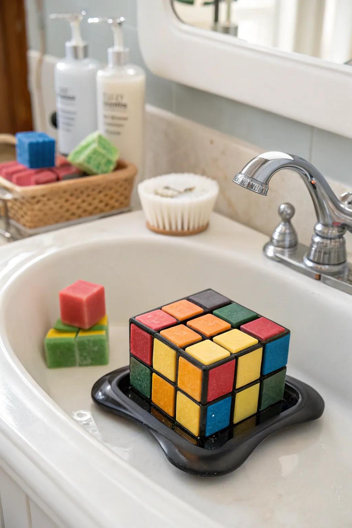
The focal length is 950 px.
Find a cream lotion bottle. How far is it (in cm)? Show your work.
Position in the image: (121, 98)
Edge pixels: (112, 19), (132, 201)
Size in pixels = √((132 - 112)² + (201 - 19)²) = 183 px
Real size ≈ 17.7 cm
Distance = focal length × real size / size in pixels = 950 × 17.7 / 183 = 91.9 cm
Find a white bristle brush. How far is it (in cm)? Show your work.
Position in the image: (178, 202)
Edge pixels: (142, 204), (216, 199)
Size in pixels = √((216 - 142)² + (204 - 199)²) = 74 px
Real size ≈ 6.7 cm
Distance = focal length × real size / size in pixels = 950 × 6.7 / 74 = 86.0 cm
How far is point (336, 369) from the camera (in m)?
0.77
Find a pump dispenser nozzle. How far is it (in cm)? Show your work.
Position in the image: (118, 41)
Edge pixels: (107, 17), (122, 65)
Size in pixels = √((122 - 107)² + (65 - 17)²) = 50 px
Real size ≈ 4.8 cm
Distance = focal length × real size / size in pixels = 950 × 4.8 / 50 = 91.2 cm
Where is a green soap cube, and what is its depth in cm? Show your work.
Position in the image: (94, 154)
Edge pixels: (68, 155), (119, 154)
Size in pixels = √((119 - 68)² + (155 - 154)²) = 51 px
Real size ≈ 4.7 cm
Distance = focal length × real size / size in pixels = 950 × 4.7 / 51 = 87.5 cm
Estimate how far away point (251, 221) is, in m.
0.91
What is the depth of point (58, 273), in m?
0.83
